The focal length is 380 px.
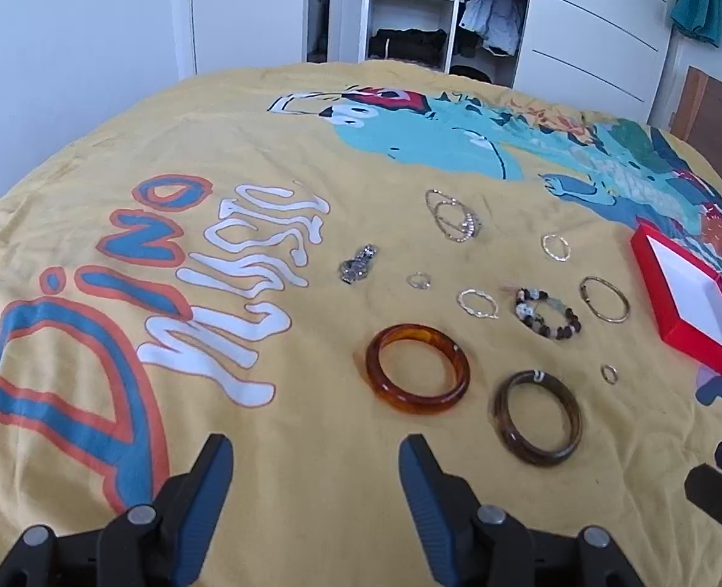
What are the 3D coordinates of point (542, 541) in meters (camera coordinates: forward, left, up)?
(0.066, -0.044, -0.054)

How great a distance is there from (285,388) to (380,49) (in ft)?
5.70

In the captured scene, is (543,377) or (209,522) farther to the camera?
(543,377)

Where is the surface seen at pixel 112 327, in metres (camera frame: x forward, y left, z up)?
(0.241, 0.187, -0.021)

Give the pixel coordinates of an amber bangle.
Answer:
(416, 367)

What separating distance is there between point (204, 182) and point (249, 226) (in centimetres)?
12.6

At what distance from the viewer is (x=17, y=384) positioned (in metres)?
0.19

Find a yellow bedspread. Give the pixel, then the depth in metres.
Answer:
[298,544], 0.162 metres

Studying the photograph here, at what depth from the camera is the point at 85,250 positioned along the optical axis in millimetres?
312

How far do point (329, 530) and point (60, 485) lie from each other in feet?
0.54

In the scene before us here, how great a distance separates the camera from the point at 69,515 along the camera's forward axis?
136 mm

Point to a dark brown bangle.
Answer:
(538, 416)

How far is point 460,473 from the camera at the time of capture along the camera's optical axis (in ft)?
0.68

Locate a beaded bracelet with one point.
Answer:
(547,313)

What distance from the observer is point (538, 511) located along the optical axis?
0.19 metres

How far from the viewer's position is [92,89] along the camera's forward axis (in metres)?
1.22

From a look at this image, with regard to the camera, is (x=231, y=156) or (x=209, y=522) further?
(x=231, y=156)

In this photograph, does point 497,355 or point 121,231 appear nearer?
point 497,355

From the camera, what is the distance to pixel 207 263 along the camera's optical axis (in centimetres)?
30.8

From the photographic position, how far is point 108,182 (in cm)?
42.5

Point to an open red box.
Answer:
[692, 302]

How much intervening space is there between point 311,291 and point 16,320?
275 mm
